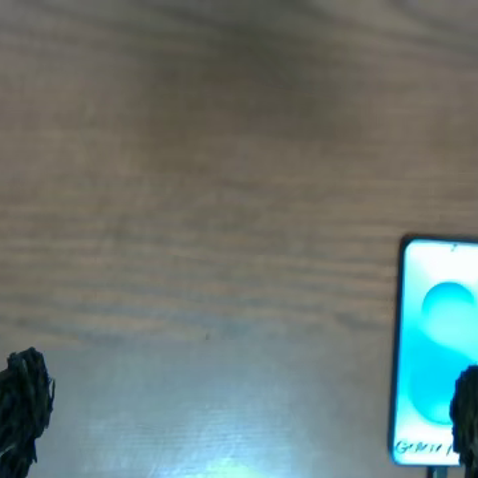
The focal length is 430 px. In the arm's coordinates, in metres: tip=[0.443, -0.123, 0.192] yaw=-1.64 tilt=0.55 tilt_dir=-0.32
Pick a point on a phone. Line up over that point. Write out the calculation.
Phone: at (450, 266)
Spot straight below the gripper: (204, 311)
Gap right in the picture ≈ 0.173 m
Gap up in the picture ≈ 0.031 m
Picture right, in the arm's axes = (cos(yaw), sin(yaw)) = (cos(-1.64), sin(-1.64)) = (-0.069, -0.998)
Picture up, in the arm's axes = (-sin(yaw), cos(yaw)) = (0.998, -0.069)
Move = gap right * picture right + gap up * picture up = 0.173 * (-0.069, -0.998) + 0.031 * (0.998, -0.069) = (0.019, -0.175) m
New position = tip + move = (0.443, -0.123) + (0.019, -0.175) = (0.462, -0.298) m
Distance to move = sqrt(0.019^2 + (-0.175)^2) = 0.176 m
Lined up before moving (within 0.02 m)? 0.176 >= 0.02, so no
